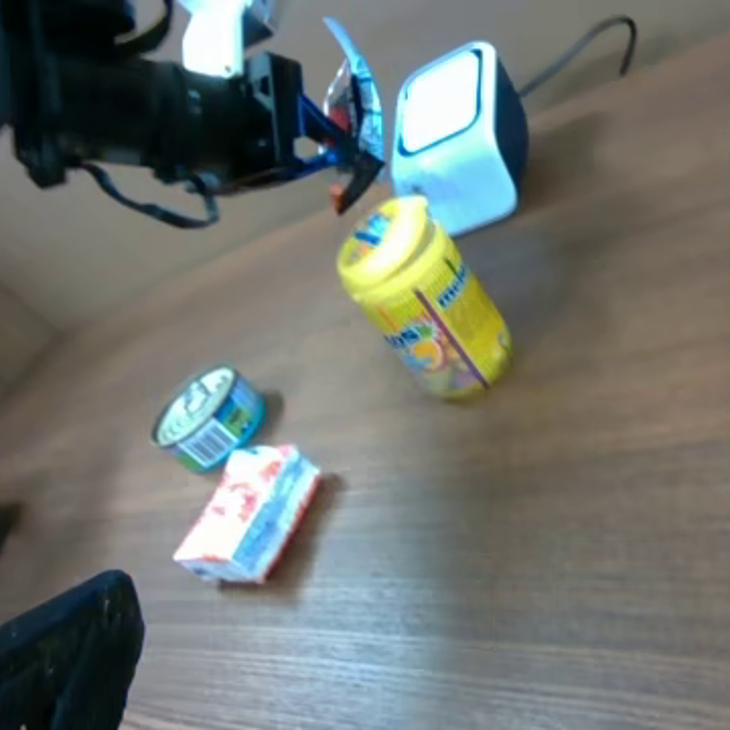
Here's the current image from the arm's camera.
how far forward along the tool axis is the can at pixel column 408, row 276 relative to the finger tips
Answer in centimeters.
Approx. 21.8 centimetres.
You're trying to reach the can at pixel column 408, row 276. Move left or right?
Easy: left.
